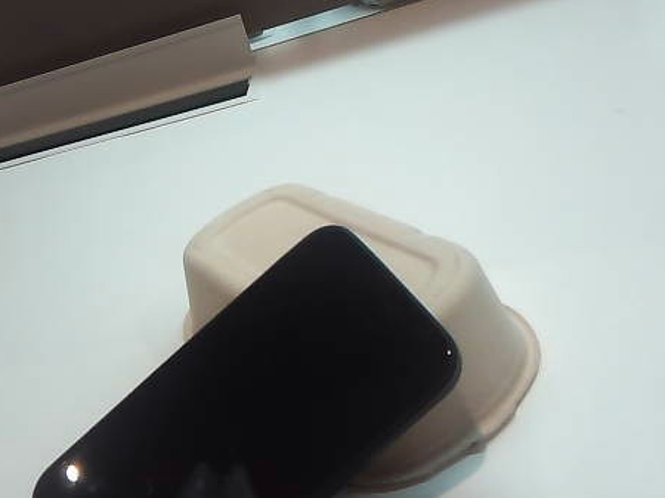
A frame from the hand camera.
**What depth would a depth sensor at the camera report for the phone @ x=260, y=404? (Unit: cm) Digits only.**
23.8

**What depth would a depth sensor at the camera report for the surface at x=470, y=494? (Unit: cm) Digits only.**
24.9

**What depth would a depth sensor at the camera report for the surface at x=418, y=71? (Unit: cm) Digits only.**
58.0

**What depth would a depth sensor at the camera report for the surface at x=639, y=169? (Unit: cm) Digits only.**
38.0

